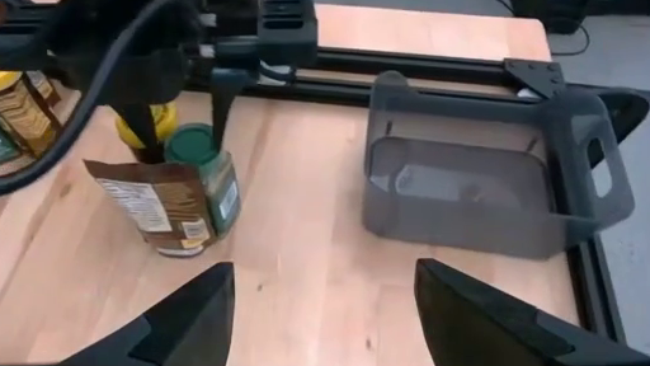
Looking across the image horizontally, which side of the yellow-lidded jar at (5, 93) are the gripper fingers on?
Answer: right
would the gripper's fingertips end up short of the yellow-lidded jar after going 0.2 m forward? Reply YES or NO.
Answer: YES
